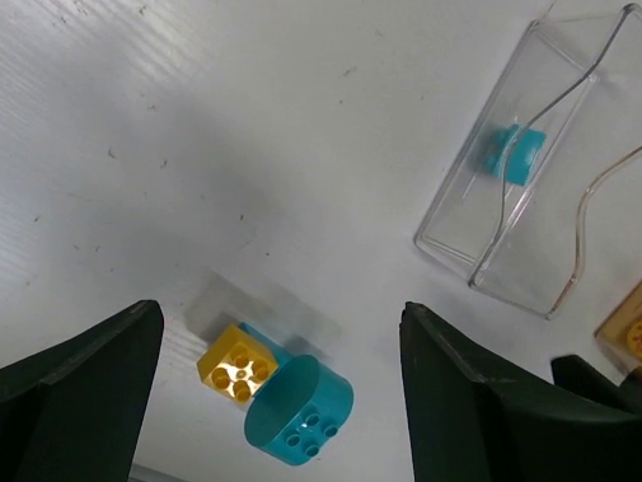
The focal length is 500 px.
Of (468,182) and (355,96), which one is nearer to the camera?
(355,96)

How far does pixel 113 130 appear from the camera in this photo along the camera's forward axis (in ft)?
0.785

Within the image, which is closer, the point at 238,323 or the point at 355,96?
the point at 355,96

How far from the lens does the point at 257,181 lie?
0.277m

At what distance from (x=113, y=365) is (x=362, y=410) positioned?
0.941 ft

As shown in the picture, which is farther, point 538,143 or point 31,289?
point 538,143

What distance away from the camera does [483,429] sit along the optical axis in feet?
0.255

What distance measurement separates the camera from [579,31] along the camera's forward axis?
32.4 centimetres

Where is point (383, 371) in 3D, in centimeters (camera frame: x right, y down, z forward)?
(4.5, 9.5, 36.2)

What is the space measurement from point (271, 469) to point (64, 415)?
0.301 meters

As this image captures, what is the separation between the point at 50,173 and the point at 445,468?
22.1 cm

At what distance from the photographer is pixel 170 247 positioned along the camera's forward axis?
0.888 feet

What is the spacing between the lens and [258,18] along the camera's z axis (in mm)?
248

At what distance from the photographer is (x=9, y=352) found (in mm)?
256

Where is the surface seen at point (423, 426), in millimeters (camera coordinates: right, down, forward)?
(23, 43, 114)

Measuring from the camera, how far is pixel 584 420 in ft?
0.192

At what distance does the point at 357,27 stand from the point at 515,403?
0.239m
